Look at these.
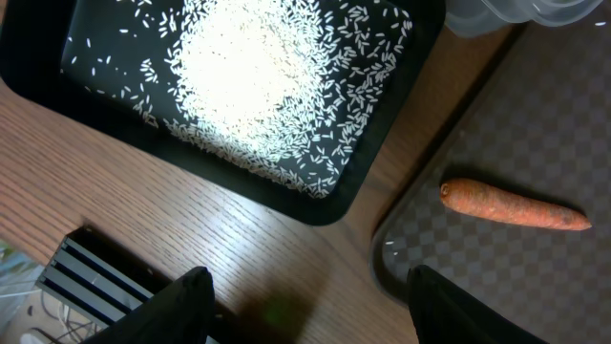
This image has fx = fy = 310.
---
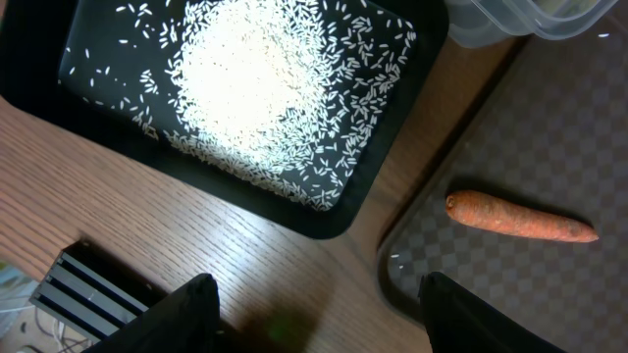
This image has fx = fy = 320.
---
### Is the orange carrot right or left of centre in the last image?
Right

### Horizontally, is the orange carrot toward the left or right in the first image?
Right

